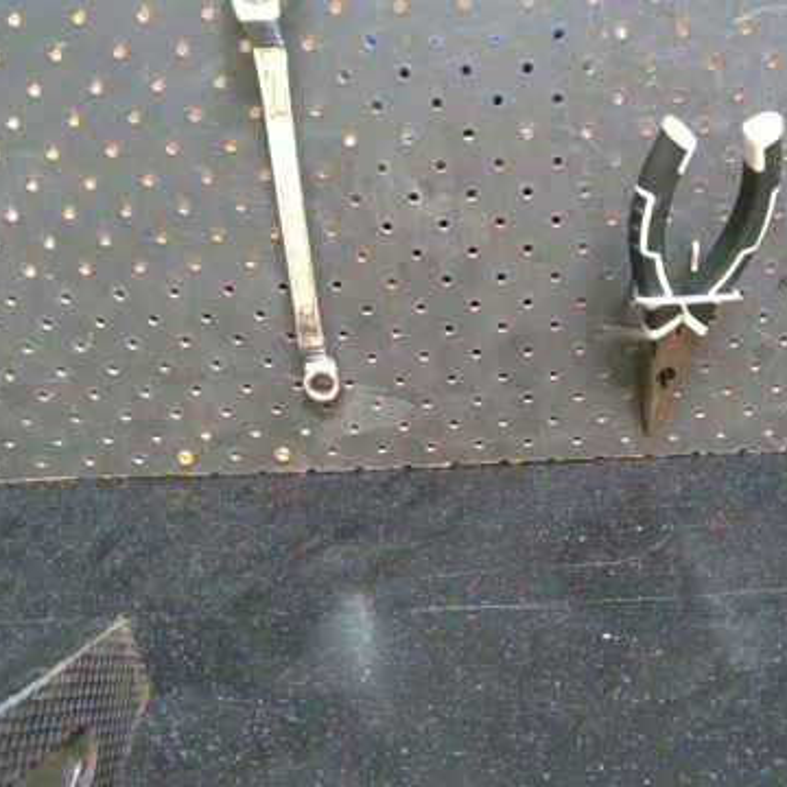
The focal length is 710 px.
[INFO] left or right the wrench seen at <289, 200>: Left.
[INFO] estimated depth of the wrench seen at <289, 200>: 31cm.
